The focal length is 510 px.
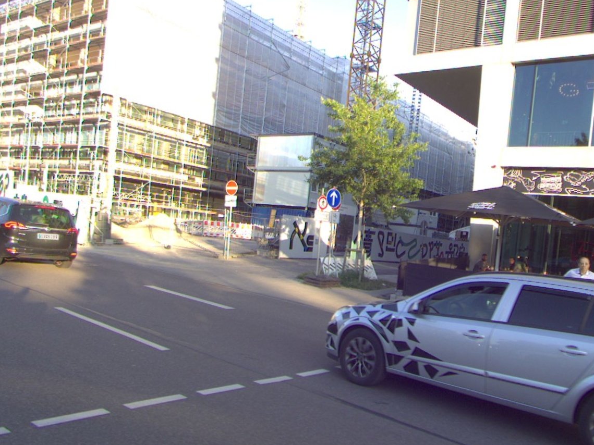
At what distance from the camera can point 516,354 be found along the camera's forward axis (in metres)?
4.44

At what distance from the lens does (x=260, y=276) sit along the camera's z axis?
17718mm

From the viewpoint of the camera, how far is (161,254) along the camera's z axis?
23.3 meters

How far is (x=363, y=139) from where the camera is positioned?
1673 cm

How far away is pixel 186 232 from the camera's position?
35047 mm

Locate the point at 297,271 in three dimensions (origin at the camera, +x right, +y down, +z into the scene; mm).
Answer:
(62, 1845, 20262)

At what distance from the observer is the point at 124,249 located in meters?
23.7

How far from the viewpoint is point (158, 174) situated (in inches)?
1908

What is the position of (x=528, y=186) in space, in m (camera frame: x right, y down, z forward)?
(8.31, -1.28, 17.68)

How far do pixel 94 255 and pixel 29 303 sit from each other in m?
12.4

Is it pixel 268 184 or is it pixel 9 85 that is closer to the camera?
pixel 268 184

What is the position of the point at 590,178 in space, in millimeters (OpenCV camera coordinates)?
(9892, -1461, 16327)

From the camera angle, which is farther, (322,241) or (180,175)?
(180,175)

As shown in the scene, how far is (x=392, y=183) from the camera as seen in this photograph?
53.8 ft

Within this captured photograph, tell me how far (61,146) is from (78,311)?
41.5 meters

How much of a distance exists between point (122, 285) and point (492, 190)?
1033 cm

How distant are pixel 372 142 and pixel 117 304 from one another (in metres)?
9.32

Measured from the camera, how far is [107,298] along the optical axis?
10.2 meters

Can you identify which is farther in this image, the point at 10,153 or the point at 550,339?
the point at 10,153

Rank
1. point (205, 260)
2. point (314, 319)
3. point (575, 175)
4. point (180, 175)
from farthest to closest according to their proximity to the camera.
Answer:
point (180, 175), point (205, 260), point (575, 175), point (314, 319)

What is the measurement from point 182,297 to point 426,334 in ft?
24.7

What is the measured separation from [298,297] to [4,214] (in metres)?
7.12

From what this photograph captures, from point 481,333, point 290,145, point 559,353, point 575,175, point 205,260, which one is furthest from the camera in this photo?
point 290,145
